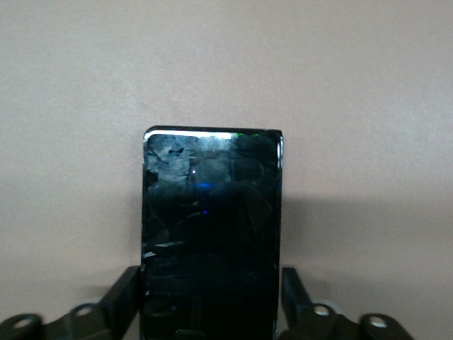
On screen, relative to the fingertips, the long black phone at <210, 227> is higher.
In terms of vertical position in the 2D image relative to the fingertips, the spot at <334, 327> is further down.
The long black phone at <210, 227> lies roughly 5.2 cm from the fingertips.
